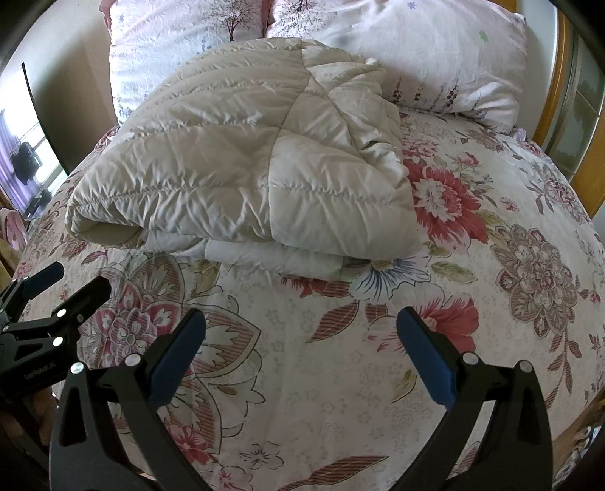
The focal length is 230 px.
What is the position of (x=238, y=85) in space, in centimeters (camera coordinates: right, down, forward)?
(-4.8, -12.3, 14.2)

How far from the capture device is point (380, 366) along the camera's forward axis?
0.117 meters

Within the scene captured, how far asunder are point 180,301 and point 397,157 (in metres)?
0.182

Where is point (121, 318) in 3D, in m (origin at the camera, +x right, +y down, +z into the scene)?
(-0.146, 0.058, 0.141)

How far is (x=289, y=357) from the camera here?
12.5 centimetres

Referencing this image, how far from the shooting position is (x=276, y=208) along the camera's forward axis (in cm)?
11.5

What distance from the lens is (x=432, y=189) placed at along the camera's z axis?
0.667ft

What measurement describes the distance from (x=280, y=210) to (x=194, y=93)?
0.124 metres

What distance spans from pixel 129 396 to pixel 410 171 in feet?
0.896

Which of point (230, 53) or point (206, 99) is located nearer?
point (206, 99)

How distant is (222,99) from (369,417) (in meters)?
0.217

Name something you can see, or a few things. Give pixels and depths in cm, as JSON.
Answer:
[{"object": "bedspread", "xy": [492, 264], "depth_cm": 14.9}]

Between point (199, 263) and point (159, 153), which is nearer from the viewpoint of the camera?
point (159, 153)

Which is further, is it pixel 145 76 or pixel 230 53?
pixel 145 76

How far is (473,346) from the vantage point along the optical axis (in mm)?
113

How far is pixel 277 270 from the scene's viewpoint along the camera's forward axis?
148 millimetres

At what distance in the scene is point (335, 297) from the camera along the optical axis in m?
0.148

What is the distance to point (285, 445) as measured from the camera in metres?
0.092
